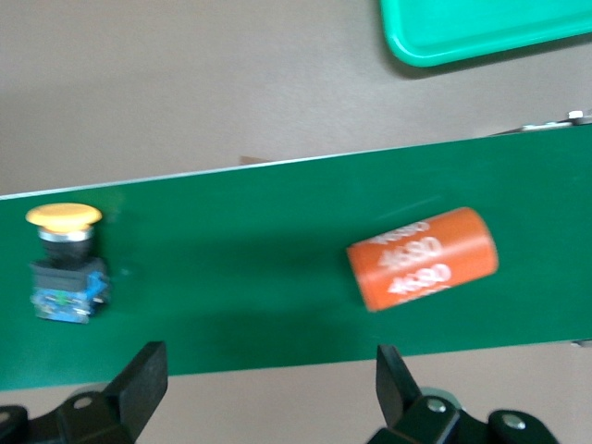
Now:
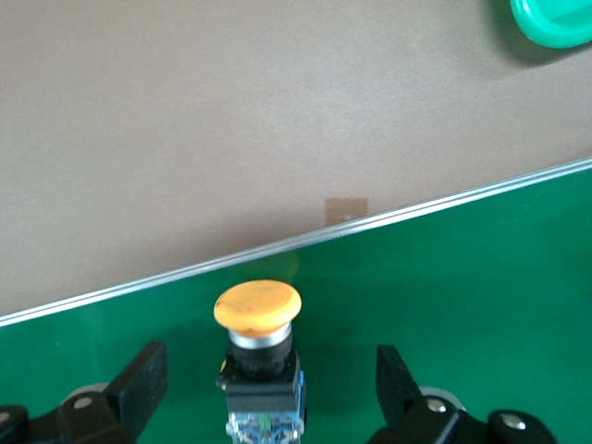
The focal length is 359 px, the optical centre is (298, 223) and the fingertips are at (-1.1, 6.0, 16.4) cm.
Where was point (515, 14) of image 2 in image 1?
[387, 37]
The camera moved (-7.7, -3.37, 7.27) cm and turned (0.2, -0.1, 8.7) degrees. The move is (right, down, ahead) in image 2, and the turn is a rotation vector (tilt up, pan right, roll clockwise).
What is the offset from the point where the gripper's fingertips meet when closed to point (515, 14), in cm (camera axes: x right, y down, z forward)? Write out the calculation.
In image 1: (387, 37)
Lens distortion: small
Corrected for the turn = (387, 37) rotated by (-0.2, 0.1, -8.7) degrees = (358, 27)
Shift in x = 358 − 515 = -157 px
Pixels from centre = 358 − 298 = 60 px
Depth = (focal length × move right − pixels from centre × move ahead) / shift = (359 × (-7.7) − 60 × 7.27) / (-157) = (-2764.3 − 436.2) / (-157) = -3200.5 / (-157) = 20.4 cm
Right of the camera ≈ 12.5 cm
Down from the camera ≈ -12.0 cm
Offset = (right, down, depth) − fingertips = (12.5, -12.0, 20.4) − (-1.1, 6.0, 16.4) = (13.6, -18.0, 4.0) cm
Would the fingertips close on that exact spot? no
